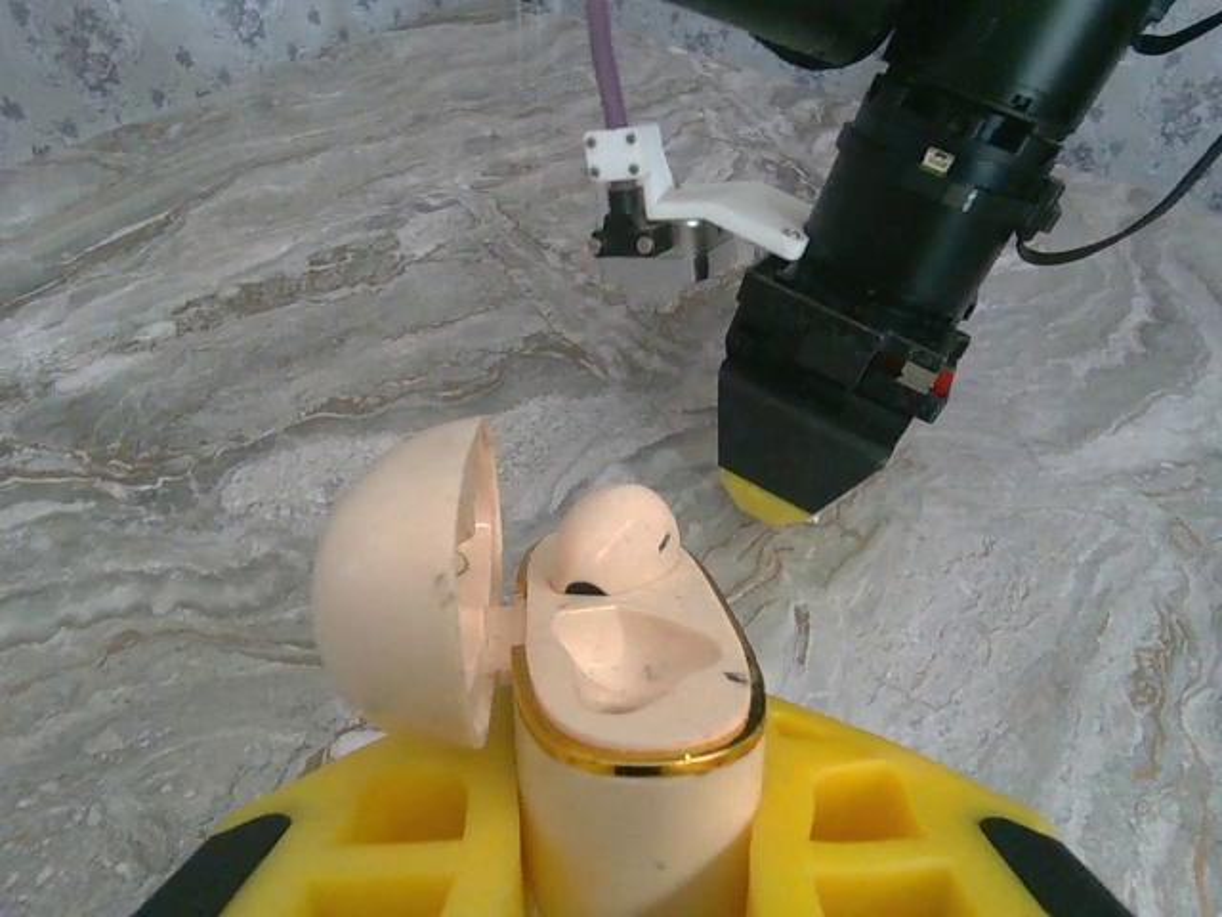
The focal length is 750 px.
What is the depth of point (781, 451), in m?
0.219
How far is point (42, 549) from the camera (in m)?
0.261
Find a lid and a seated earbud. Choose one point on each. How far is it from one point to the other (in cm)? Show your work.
Lid: at (409, 553), depth ≈ 6.0 cm
Seated earbud: at (617, 543), depth ≈ 7.2 cm
Difference across the image ≈ 1.7 cm
Depth difference = 7.2 - 6.0 = 1.2 cm
Distance = sqrt(difference across the image^2 + depth difference^2) = sqrt(1.7^2 + 1.2^2) = 2.1 cm
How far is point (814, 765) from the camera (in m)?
0.068
